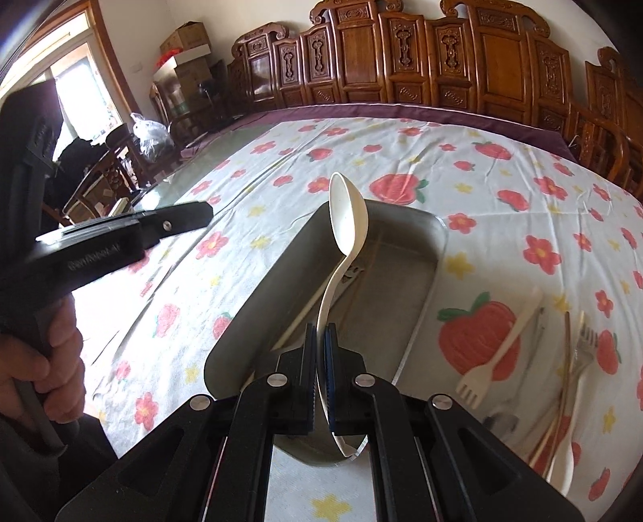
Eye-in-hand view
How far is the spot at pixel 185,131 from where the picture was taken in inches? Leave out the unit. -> 51.0
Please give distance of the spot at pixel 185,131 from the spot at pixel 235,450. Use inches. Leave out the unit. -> 71.7
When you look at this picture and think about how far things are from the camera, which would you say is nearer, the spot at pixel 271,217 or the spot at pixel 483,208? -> spot at pixel 483,208
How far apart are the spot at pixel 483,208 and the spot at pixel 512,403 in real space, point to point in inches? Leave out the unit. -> 9.1
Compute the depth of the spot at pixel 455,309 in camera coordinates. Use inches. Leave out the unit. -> 7.6
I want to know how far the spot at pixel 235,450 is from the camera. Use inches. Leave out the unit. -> 1.9
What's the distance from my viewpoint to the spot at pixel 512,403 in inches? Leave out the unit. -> 5.0
